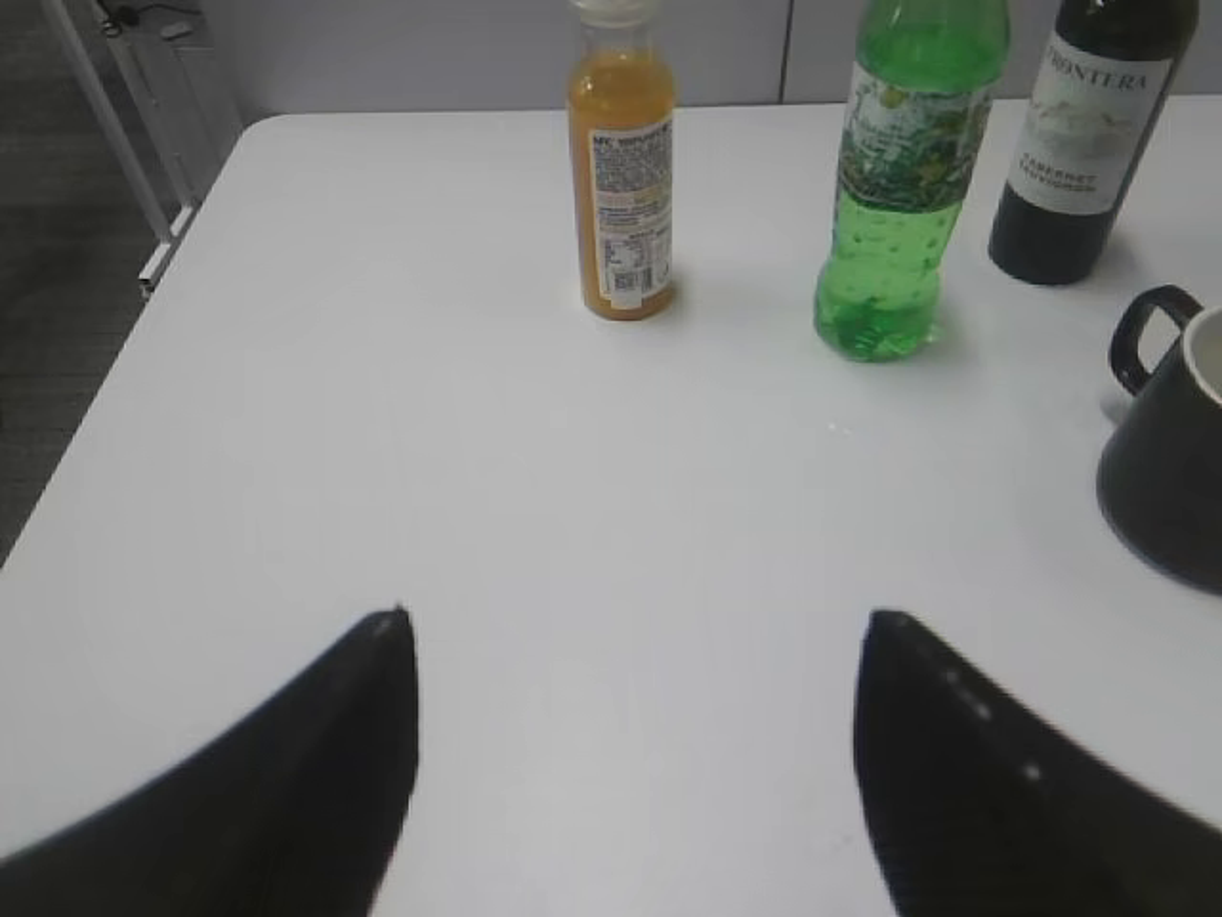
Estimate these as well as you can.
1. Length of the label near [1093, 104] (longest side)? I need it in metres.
0.080 m
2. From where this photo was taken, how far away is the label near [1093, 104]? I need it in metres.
0.441 m
